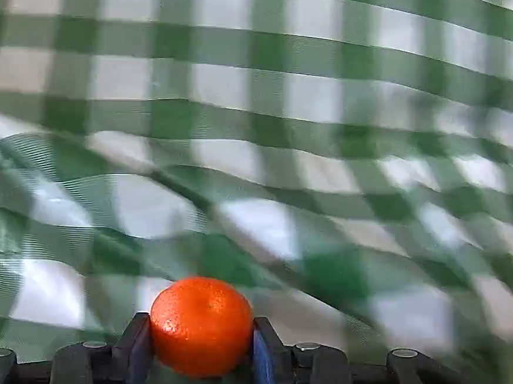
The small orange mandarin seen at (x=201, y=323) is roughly 2.9 centimetres across.
